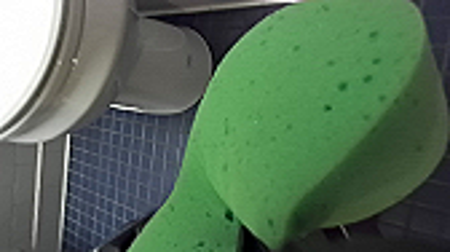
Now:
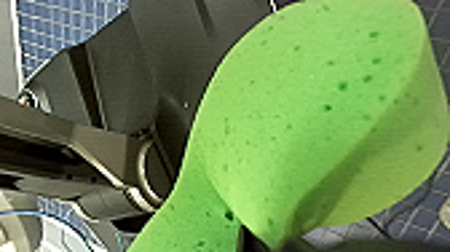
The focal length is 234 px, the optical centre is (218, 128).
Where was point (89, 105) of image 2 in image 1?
out of view
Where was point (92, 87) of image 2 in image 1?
out of view
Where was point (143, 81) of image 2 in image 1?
out of view
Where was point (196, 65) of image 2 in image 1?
out of view
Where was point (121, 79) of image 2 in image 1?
out of view
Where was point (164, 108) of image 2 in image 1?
out of view
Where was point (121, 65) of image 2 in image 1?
out of view
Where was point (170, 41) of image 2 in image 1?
out of view
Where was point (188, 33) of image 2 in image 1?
out of view
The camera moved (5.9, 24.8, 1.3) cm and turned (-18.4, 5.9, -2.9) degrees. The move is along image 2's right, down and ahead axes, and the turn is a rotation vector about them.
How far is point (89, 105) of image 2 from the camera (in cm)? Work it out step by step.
Same point in image 1: out of view, so can't triangulate
Depth by eye ≈ 49.1 cm
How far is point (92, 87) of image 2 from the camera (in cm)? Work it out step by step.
Same point in image 1: out of view, so can't triangulate
Depth by eye ≈ 50.2 cm
